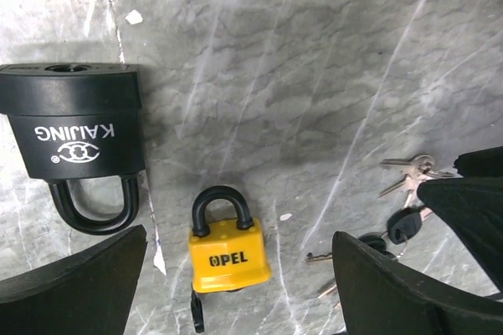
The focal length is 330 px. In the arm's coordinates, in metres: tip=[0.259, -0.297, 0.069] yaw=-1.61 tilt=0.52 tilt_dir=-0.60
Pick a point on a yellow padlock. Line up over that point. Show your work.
Yellow padlock: at (228, 250)
Going straight down, the gripper lands at: (219, 195)
Error right in the image ≈ 0.002 m
Error up in the image ≈ -0.029 m
Image right, in the arm's axes = (cos(yaw), sin(yaw)) = (cos(-1.61), sin(-1.61)) = (-0.039, -0.999)
Image up, in the arm's axes = (-sin(yaw), cos(yaw)) = (0.999, -0.039)
Move = error right × image right + error up × image up = 0.002 × (-0.039, -0.999) + (-0.029) × (0.999, -0.039) = (-0.029, -0.001) m
New position = tip + move = (0.259, -0.297) + (-0.029, -0.001) = (0.230, -0.298) m
Distance to move = √((-0.029)² + (-0.001)²) = 0.029 m
Lined up already (within 0.02 m)? 0.029 ≥ 0.02, so no
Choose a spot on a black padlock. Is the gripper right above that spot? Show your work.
Black padlock: at (69, 120)
Going straight down, the gripper lands at: (219, 195)
Error right in the image ≈ -0.065 m
Error up in the image ≈ 0.050 m
Image right, in the arm's axes = (cos(yaw), sin(yaw)) = (cos(-1.61), sin(-1.61)) = (-0.039, -0.999)
Image up, in the arm's axes = (-sin(yaw), cos(yaw)) = (0.999, -0.039)
Move = error right × image right + error up × image up = -0.065 × (-0.039, -0.999) + 0.050 × (0.999, -0.039) = (0.052, 0.063) m
New position = tip + move = (0.259, -0.297) + (0.052, 0.063) = (0.311, -0.234) m
Distance to move = √(0.052² + 0.063²) = 0.082 m
Lined up (within 0.02 m)? 0.082 ≥ 0.02, so no
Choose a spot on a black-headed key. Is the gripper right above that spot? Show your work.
Black-headed key: at (196, 311)
Going straight down, the gripper lands at: (219, 195)
Error right in the image ≈ -0.019 m
Error up in the image ≈ -0.080 m
Image right, in the arm's axes = (cos(yaw), sin(yaw)) = (cos(-1.61), sin(-1.61)) = (-0.039, -0.999)
Image up, in the arm's axes = (-sin(yaw), cos(yaw)) = (0.999, -0.039)
Move = error right × image right + error up × image up = -0.019 × (-0.039, -0.999) + (-0.080) × (0.999, -0.039) = (-0.079, 0.022) m
New position = tip + move = (0.259, -0.297) + (-0.079, 0.022) = (0.180, -0.275) m
Distance to move = √((-0.079)² + 0.022²) = 0.082 m
Lined up (within 0.02 m)? 0.082 ≥ 0.02, so no
